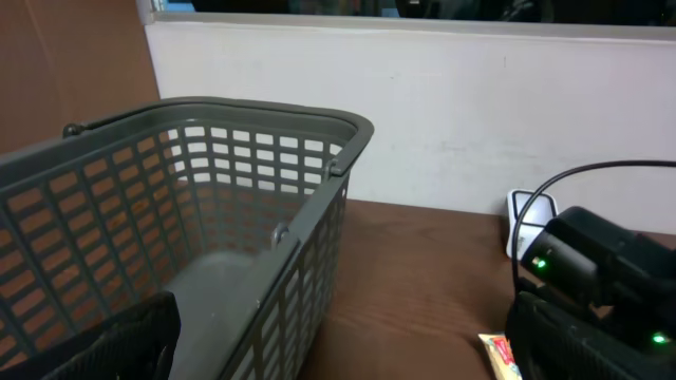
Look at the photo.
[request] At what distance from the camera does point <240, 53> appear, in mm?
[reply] 692 millimetres.
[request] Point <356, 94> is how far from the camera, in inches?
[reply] 27.1 inches.
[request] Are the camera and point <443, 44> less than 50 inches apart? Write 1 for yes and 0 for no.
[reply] 1
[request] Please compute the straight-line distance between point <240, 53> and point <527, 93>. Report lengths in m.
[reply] 0.560 metres.
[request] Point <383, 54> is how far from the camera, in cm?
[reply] 64.2 centimetres.
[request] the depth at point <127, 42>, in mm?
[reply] 655 millimetres.
